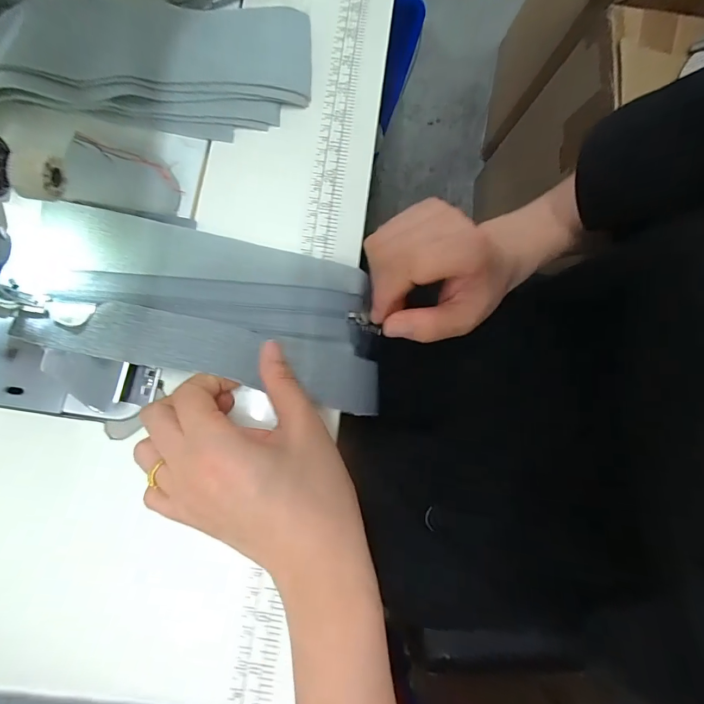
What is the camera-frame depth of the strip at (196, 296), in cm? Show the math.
Opposite edges: (16, 265), (371, 342)
Physical size parallel to the image plane ≈ 24.0 cm
Size in pixels = √((371 - 16)² + (342 - 265)²) = 363 px
Focal length ≈ 400 px
Depth = focal length × physical size / size in pixels = 400 × 24.0 / 363 = 26.4 cm
